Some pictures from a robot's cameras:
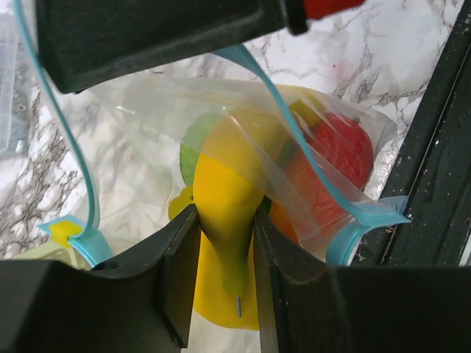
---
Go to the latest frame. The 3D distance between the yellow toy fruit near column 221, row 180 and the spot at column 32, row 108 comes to 40.9 centimetres.
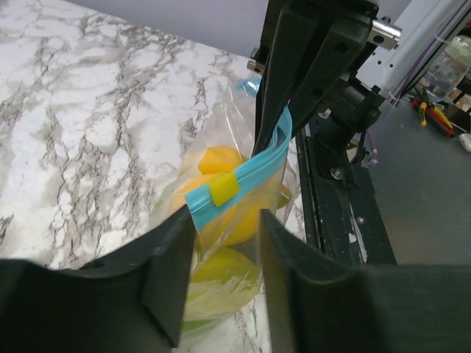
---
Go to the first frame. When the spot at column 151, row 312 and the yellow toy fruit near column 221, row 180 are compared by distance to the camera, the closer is the spot at column 151, row 312.
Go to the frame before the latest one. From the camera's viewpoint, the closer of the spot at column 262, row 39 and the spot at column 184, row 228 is the spot at column 184, row 228.
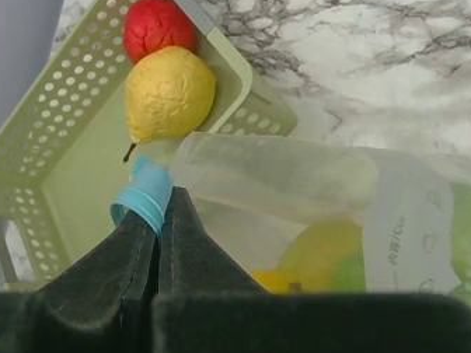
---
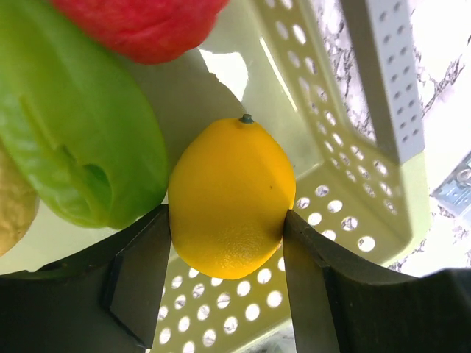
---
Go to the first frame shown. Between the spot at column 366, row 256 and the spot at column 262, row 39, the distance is 29.4 centimetres.
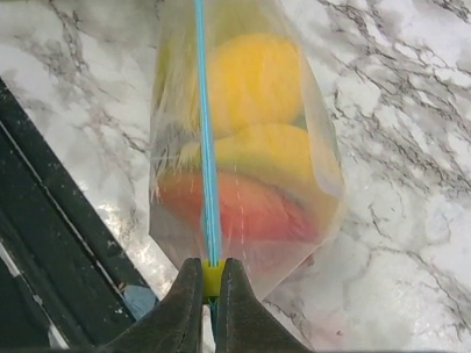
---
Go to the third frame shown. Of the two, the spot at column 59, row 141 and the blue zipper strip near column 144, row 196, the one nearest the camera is the blue zipper strip near column 144, row 196.
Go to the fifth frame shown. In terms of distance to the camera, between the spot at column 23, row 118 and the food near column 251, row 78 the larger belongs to the spot at column 23, row 118.
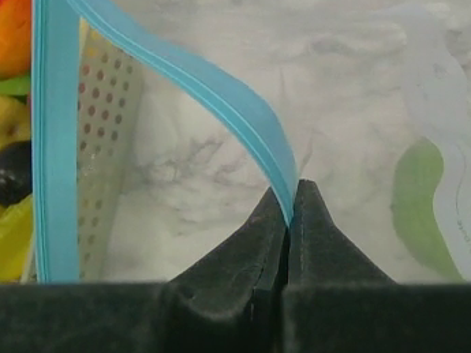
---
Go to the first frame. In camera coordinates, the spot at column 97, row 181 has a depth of 36.8 centimetres.
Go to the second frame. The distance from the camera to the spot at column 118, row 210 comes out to 37.3 centimetres.
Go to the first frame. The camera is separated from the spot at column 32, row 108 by 40.9 centimetres.
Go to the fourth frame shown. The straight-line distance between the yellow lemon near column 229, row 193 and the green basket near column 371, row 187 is 7.8 centimetres.
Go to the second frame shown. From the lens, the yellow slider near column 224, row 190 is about 13.6 centimetres away.
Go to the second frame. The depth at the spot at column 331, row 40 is 16.0 centimetres.
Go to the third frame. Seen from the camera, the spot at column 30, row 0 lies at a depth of 69.0 centimetres.
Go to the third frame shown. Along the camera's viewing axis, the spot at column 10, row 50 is 67.5 centimetres out.
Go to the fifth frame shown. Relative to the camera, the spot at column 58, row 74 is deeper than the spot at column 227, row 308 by 37.6 centimetres.
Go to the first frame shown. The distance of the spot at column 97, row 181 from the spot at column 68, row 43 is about 32.2 centimetres.
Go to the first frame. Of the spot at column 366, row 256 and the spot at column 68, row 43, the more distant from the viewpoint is the spot at column 366, row 256.
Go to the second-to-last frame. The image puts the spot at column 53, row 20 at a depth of 49.1 centimetres.
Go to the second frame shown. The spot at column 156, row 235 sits 10.2 centimetres from the camera.
